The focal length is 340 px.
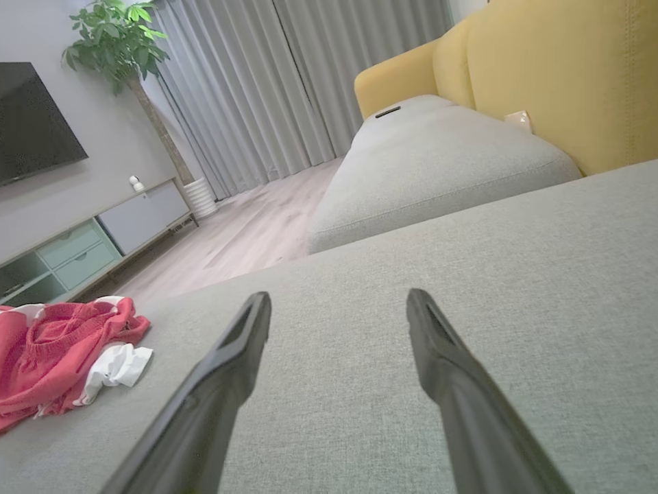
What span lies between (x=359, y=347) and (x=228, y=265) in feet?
5.644

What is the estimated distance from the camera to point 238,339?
86 millimetres

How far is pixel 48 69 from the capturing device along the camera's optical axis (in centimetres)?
270.0

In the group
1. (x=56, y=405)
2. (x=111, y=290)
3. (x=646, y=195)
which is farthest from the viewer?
(x=111, y=290)

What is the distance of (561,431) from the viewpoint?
162 millimetres

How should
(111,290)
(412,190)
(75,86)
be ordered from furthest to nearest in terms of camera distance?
(75,86) → (111,290) → (412,190)

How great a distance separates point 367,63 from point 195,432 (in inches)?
155.45

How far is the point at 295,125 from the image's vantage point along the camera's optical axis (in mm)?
3895

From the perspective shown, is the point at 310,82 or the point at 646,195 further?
the point at 310,82

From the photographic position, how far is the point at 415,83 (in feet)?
8.791

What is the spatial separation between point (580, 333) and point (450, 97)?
2.038m

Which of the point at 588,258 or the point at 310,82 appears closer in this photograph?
the point at 588,258

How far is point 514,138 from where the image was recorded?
753mm

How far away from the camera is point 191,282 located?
6.187 ft

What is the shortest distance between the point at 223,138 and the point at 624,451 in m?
4.394

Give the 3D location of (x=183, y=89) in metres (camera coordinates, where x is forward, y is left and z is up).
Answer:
(3.936, 1.635, 1.763)

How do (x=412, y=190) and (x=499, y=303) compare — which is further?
(x=412, y=190)

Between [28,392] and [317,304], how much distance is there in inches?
12.21

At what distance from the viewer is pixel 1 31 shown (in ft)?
7.906

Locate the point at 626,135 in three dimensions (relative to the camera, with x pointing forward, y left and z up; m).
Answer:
(0.522, -0.467, 0.176)

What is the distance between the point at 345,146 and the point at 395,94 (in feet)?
3.888

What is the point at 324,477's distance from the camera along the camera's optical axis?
7.45 inches

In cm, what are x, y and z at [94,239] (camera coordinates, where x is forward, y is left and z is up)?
(225.3, 155.9, 5.2)
